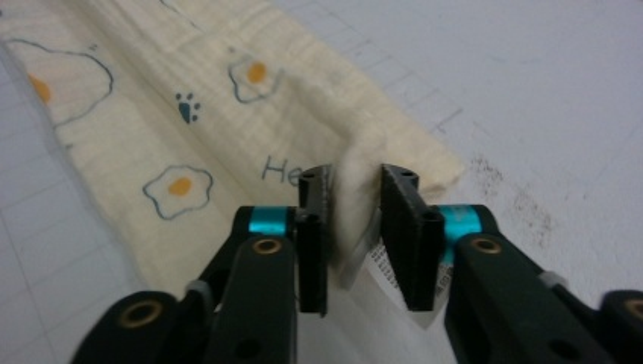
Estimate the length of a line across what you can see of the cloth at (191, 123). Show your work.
Real size ≈ 14.4 cm
Opposite edges: (90, 189), (317, 41)
Size in the image = √((317 − 90)² + (189 − 41)²) = 271 px
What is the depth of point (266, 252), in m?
0.066
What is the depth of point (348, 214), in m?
0.098
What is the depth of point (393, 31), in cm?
23.1
